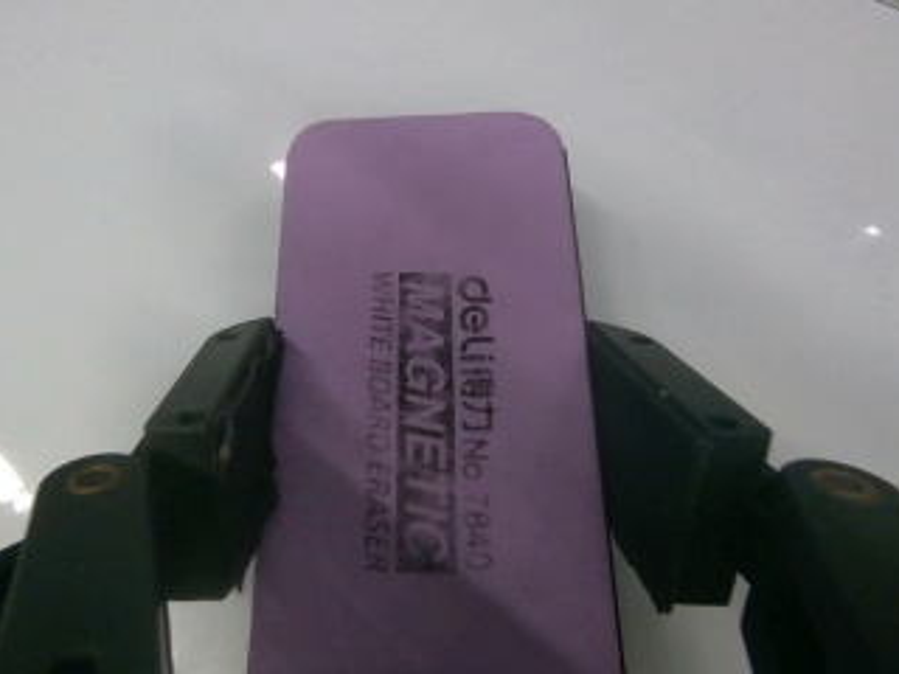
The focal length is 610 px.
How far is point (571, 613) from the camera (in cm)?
7.7
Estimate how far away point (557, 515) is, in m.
0.081
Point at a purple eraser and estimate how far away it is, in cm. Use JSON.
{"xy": [434, 557], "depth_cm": 8.1}
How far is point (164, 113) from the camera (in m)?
0.155
